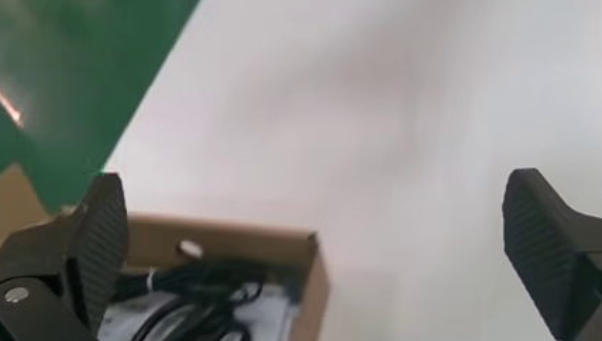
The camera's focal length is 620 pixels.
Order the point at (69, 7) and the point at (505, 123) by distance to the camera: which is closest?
the point at (505, 123)
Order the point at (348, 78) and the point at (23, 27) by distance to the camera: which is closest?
the point at (348, 78)
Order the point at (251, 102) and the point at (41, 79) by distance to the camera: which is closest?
the point at (251, 102)
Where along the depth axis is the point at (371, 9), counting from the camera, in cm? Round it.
54 centimeters
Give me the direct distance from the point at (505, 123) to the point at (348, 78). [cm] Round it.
12 centimeters
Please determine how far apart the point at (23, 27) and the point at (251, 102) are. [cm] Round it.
194 centimeters
